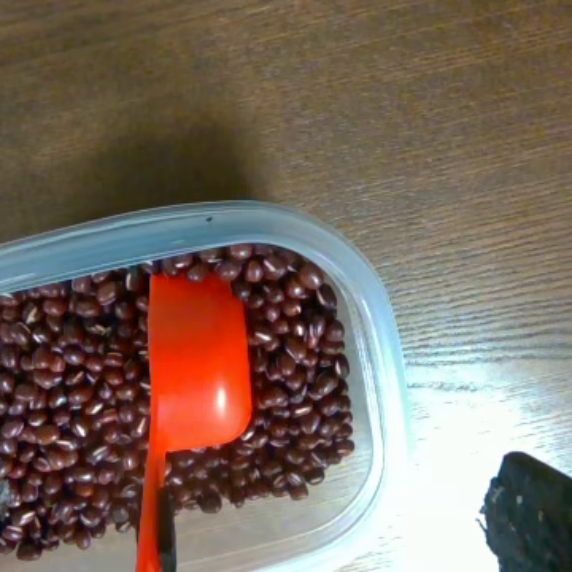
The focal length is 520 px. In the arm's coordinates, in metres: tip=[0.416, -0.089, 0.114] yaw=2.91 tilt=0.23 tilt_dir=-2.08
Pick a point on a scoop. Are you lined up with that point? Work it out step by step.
Scoop: at (199, 371)
Spot straight below the gripper: (238, 361)
Gap right in the picture ≈ -0.011 m
Gap up in the picture ≈ -0.001 m
Picture right, in the arm's axes = (cos(yaw), sin(yaw)) = (cos(2.91), sin(2.91)) = (-0.973, 0.230)
Picture up, in the arm's axes = (-sin(yaw), cos(yaw)) = (-0.230, -0.973)
Move = gap right · picture right + gap up · picture up = -0.011 · (-0.973, 0.230) + (-0.001) · (-0.230, -0.973) = (0.011, -0.002) m
New position = tip + move = (0.416, -0.089) + (0.011, -0.002) = (0.427, -0.091) m
Length of the move = √(0.011² + (-0.002)²) = 0.011 m
Lined up (within 0.02 m)? 0.011 < 0.02, so yes
